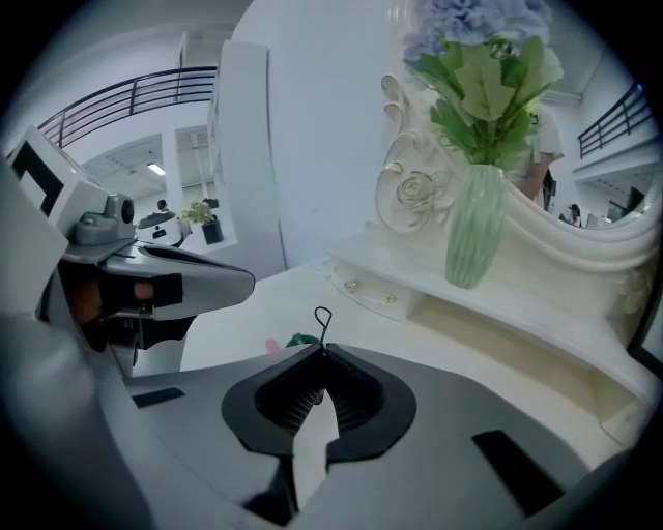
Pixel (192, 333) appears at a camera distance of 21.6 cm.
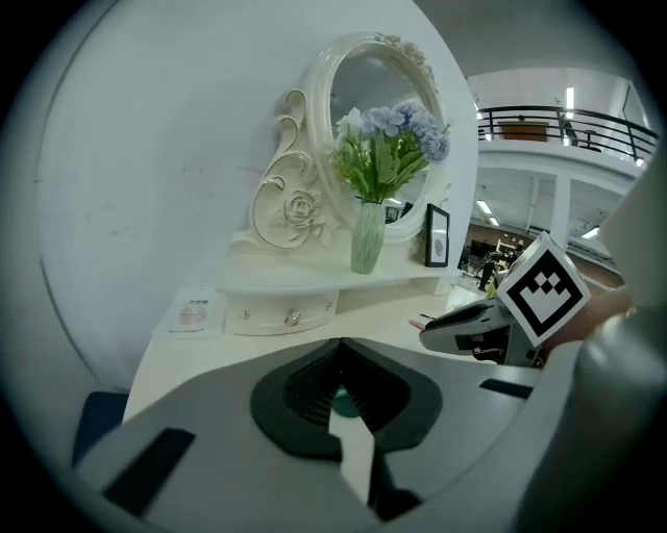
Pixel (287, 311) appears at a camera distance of 21.3 cm.
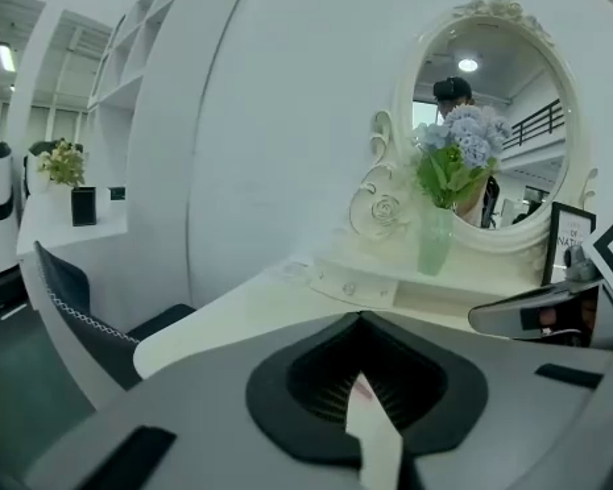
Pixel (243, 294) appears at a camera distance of 39.2 cm.
